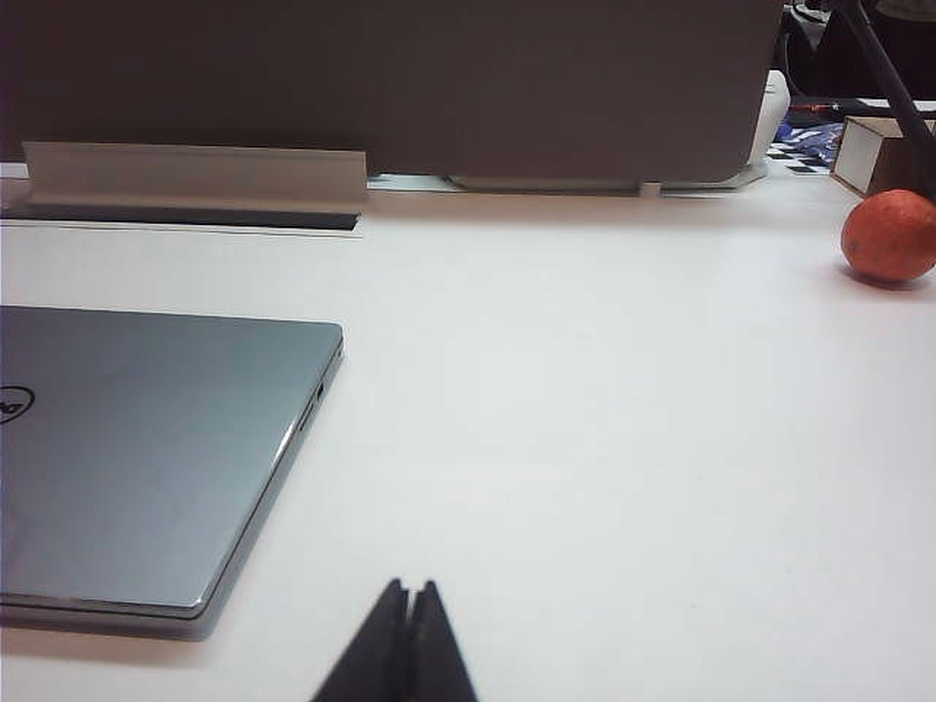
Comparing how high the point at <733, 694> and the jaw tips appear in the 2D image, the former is lower.
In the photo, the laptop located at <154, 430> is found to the left of the gripper.
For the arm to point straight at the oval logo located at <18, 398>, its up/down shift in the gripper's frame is 13.0 cm down.
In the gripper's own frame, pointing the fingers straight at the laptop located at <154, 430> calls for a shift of 16.0 cm left and 13.2 cm down.
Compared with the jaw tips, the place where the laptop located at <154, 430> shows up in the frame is higher.
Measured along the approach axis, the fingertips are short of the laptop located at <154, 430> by 20.3 cm.
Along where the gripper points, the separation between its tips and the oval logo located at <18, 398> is 22.7 cm.
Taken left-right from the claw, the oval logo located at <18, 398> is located 24.4 cm left.
